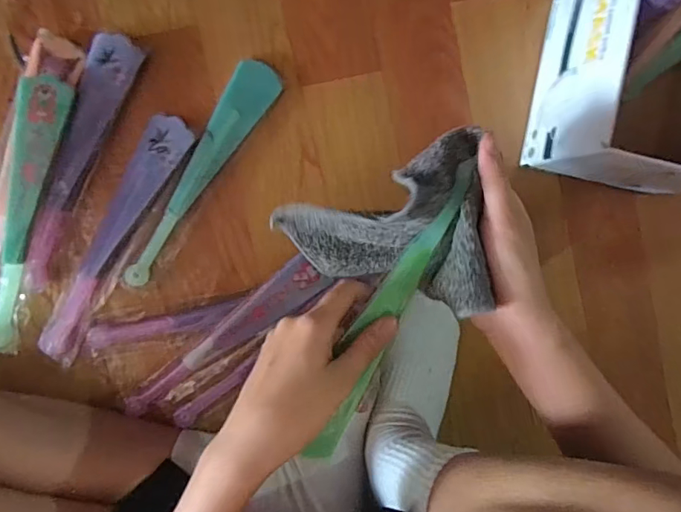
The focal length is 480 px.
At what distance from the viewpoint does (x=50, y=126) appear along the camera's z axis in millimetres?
407

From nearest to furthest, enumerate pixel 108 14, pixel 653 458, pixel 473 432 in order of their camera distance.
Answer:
pixel 653 458
pixel 108 14
pixel 473 432

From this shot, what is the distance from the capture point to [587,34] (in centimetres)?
41.6

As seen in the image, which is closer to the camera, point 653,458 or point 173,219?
point 653,458

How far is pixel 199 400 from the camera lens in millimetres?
454

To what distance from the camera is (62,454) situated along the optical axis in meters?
0.39

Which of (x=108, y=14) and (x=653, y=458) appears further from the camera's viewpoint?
(x=108, y=14)

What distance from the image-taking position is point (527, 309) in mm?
309

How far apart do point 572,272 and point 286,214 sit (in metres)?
0.34

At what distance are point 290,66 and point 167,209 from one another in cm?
17.7

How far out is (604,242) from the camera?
0.52 metres

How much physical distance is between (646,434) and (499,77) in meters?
0.35

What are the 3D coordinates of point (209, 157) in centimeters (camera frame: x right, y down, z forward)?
(-12.2, -9.2, 44.3)

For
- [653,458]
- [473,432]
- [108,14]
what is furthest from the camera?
[473,432]

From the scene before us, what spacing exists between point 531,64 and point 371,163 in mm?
197

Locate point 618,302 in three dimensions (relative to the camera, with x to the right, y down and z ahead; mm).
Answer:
(308, 52, 528)

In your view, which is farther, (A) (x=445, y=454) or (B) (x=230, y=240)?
(B) (x=230, y=240)

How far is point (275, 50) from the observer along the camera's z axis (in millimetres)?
448

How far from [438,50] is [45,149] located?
0.37m

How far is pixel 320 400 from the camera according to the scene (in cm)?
28.8

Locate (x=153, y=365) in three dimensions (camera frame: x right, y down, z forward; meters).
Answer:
(-0.180, 0.105, 0.457)

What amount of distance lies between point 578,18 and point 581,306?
0.29 meters

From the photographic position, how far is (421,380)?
447mm
